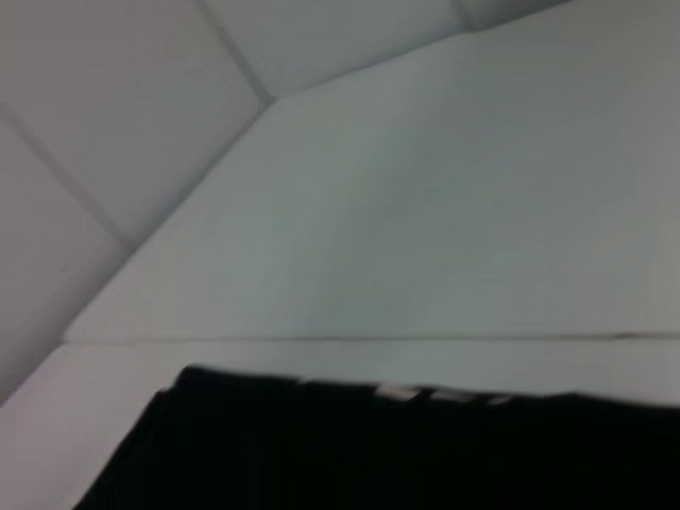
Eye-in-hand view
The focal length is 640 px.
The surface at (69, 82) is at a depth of 89.0 centimeters.
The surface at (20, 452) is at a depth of 64.4 centimeters.
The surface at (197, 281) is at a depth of 74.4 centimeters.
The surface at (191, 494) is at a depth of 45.5 centimeters.
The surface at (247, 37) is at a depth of 107.1 centimeters.
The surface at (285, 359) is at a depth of 52.8 centimeters.
